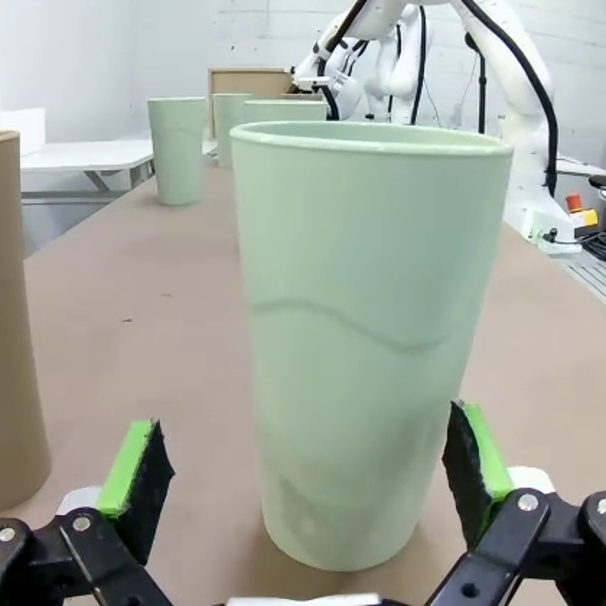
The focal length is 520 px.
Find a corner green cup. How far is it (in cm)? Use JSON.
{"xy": [175, 119], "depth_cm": 73.4}
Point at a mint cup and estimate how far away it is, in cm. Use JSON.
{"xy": [371, 222], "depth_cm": 12.6}
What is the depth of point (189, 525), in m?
0.210
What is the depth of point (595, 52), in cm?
310.9
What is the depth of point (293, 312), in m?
0.147
